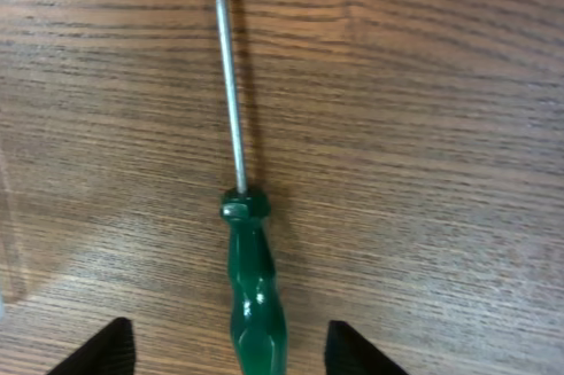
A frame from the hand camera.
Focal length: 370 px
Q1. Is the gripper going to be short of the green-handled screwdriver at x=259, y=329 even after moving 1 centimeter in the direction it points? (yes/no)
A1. yes

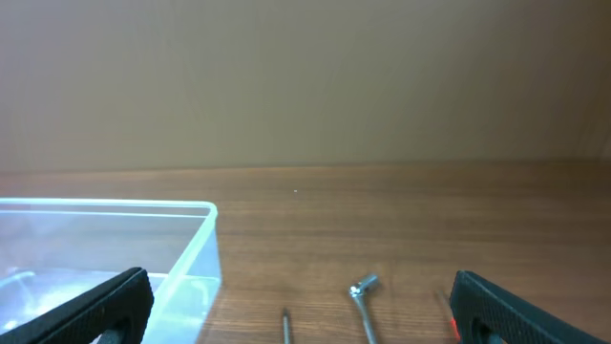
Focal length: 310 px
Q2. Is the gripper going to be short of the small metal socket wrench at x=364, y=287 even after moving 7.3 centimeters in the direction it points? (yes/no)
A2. yes

